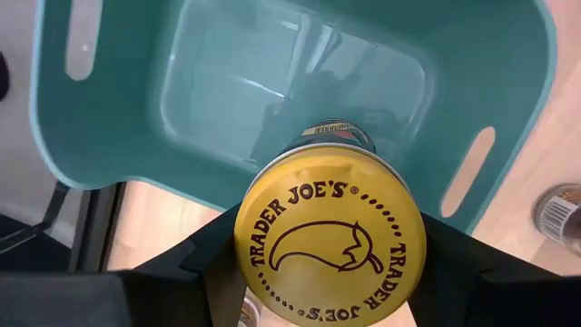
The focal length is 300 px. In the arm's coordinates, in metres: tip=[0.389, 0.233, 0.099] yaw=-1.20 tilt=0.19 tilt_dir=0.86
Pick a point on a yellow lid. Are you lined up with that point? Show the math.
Yellow lid: pixel (329, 237)
Where the gripper would land: (320, 217)
Gap right in the image ~ 0.002 m
Gap up in the image ~ 0.011 m (measured parallel to the ground, though from here the point appears below the landing spot)
Image right, in the arm's axes = (cos(yaw), sin(yaw)) = (cos(-1.20), sin(-1.20)) = (0.362, -0.932)
Image up, in the arm's axes = (-sin(yaw), cos(yaw)) = (0.932, 0.362)
Move = gap right * image right + gap up * image up = 0.002 * (0.362, -0.932) + 0.011 * (0.932, 0.362) = (0.011, 0.002) m
Target = tip + move = (0.389, 0.233) + (0.011, 0.002) = (0.400, 0.235) m
Length of the move = sqrt(0.011**2 + 0.002**2) = 0.011 m
Lined up (within 0.02 m)? 0.011 < 0.02, so yes
